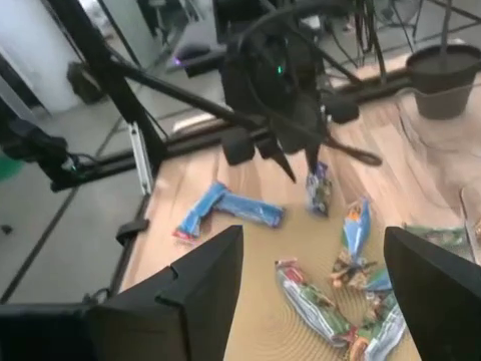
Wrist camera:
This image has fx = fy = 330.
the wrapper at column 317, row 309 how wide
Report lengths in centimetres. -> ~3.7 cm
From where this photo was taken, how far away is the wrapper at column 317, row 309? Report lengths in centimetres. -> ~36.0 cm
